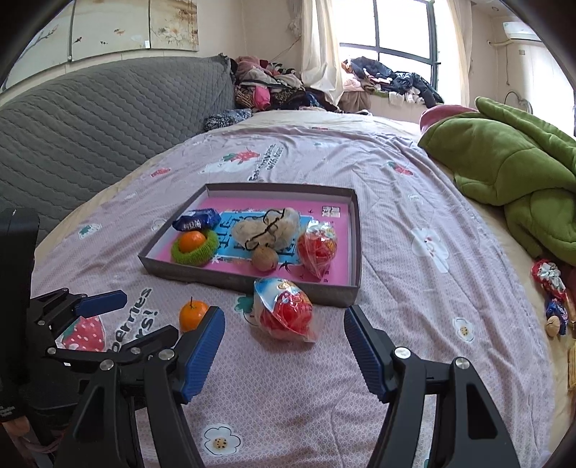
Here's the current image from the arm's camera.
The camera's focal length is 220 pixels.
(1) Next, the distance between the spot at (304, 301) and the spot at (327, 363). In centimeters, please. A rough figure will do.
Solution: Just about 6 cm.
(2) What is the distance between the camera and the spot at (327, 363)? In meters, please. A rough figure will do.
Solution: 0.18 m or so.
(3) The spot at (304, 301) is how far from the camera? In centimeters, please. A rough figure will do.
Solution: Maybe 19 cm.
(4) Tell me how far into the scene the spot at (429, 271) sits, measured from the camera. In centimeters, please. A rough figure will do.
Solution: Estimated at 25 cm.
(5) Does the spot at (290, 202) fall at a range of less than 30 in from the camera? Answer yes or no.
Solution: Yes
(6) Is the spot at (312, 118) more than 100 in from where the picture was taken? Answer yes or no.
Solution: No
